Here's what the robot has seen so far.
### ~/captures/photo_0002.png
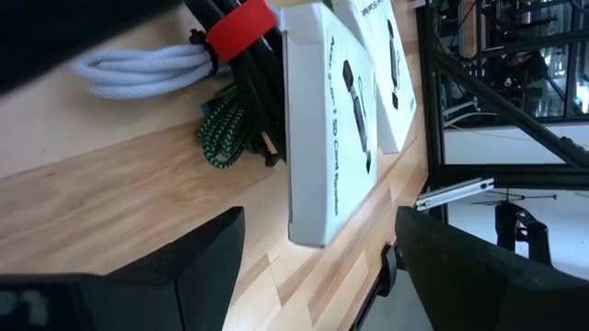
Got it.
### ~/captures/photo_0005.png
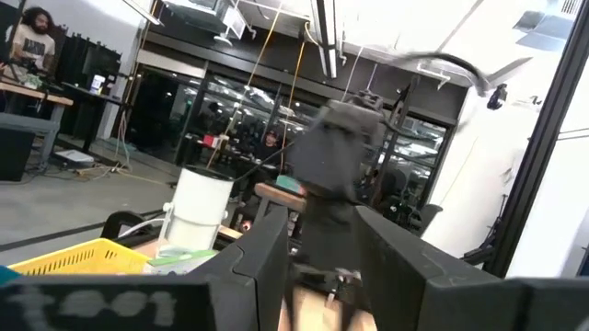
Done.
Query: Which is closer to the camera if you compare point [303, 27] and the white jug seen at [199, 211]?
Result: the white jug seen at [199, 211]
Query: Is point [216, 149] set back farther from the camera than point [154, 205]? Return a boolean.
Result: true
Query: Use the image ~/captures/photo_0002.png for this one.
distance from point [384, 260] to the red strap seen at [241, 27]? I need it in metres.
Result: 0.345 m
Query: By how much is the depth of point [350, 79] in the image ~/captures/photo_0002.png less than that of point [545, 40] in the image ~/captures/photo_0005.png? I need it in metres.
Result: 2.558 m
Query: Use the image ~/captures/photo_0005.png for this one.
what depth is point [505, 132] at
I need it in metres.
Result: 3.973 m
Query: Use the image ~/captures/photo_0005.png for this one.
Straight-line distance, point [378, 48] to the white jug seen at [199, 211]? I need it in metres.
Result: 4.619 m
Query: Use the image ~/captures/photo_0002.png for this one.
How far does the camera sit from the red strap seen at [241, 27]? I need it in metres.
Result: 0.120 m
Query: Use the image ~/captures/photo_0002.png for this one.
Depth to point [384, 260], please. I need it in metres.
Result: 0.383 m
